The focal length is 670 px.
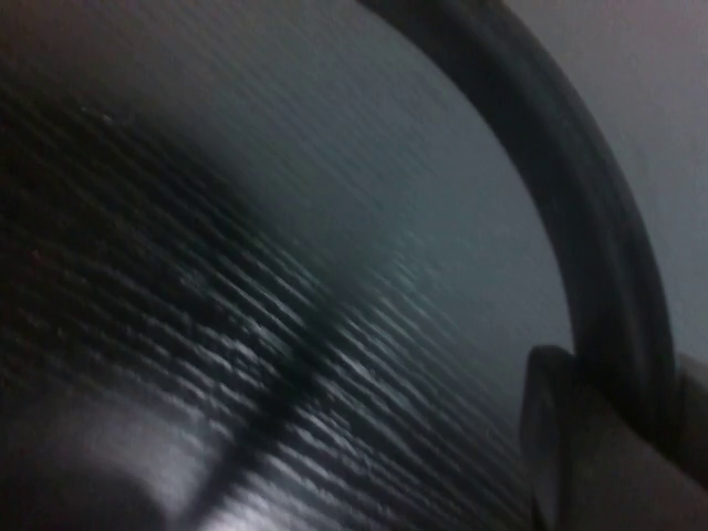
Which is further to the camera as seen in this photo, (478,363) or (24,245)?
(478,363)

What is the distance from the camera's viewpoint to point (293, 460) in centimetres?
20.3

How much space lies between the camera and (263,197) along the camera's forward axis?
0.20 m

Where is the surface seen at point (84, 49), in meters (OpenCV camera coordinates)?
(-0.071, -0.061, 0.185)

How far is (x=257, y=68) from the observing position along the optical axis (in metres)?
0.20

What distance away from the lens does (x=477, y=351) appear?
0.755ft

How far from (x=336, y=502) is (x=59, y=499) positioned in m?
0.08

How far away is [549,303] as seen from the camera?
9.57 inches

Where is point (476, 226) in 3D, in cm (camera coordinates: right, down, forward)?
(4.6, -1.6, 23.3)

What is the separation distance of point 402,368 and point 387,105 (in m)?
0.09

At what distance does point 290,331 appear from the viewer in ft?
0.67

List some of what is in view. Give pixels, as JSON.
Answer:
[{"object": "headband", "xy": [603, 221]}]

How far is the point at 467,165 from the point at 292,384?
0.318 feet

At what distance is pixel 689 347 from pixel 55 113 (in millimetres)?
245

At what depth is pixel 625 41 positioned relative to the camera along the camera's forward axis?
26.6 centimetres

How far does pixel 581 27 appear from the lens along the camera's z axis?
257 millimetres
